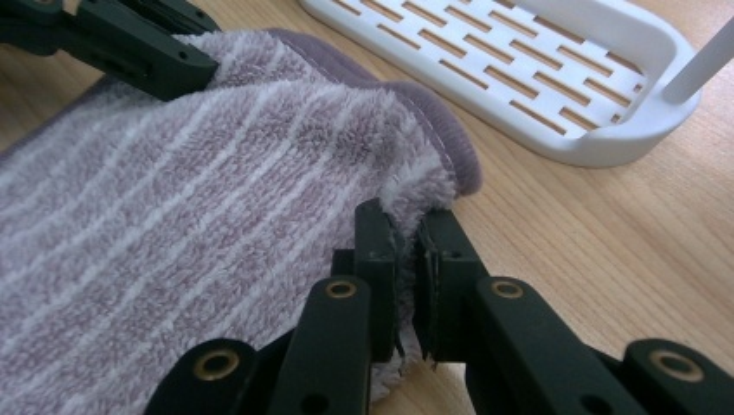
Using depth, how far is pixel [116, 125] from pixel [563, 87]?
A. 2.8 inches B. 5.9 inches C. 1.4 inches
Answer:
B.
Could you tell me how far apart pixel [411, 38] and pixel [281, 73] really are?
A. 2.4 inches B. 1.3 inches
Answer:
A.
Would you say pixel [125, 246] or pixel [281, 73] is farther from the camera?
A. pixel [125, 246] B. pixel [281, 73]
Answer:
B.
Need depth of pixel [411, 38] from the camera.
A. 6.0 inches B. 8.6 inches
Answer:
A.
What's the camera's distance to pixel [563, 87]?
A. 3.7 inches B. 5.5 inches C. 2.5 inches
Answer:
B.
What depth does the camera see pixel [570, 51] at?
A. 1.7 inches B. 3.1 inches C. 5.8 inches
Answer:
C.
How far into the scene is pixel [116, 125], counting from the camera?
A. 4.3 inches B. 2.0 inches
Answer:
A.
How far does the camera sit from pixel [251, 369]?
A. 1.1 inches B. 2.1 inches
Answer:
B.
